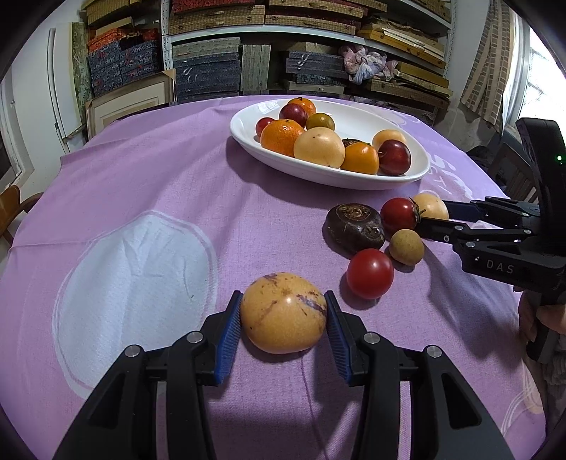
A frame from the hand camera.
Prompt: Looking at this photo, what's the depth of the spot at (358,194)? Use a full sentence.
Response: Measured from the camera, the spot at (358,194) is 205 millimetres away.

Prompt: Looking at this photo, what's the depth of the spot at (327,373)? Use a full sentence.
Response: Measured from the camera, the spot at (327,373) is 104 millimetres away.

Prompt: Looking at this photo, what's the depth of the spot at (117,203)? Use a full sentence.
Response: Measured from the camera, the spot at (117,203) is 183 millimetres away.

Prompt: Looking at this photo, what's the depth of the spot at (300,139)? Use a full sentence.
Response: Measured from the camera, the spot at (300,139) is 173 millimetres away.

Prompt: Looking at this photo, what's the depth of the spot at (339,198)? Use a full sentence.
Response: Measured from the camera, the spot at (339,198) is 200 millimetres away.

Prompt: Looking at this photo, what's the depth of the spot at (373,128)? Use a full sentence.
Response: Measured from the camera, the spot at (373,128) is 303 millimetres away.

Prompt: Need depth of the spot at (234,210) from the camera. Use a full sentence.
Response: Relative to the camera, the spot at (234,210) sits at a depth of 181 millimetres.

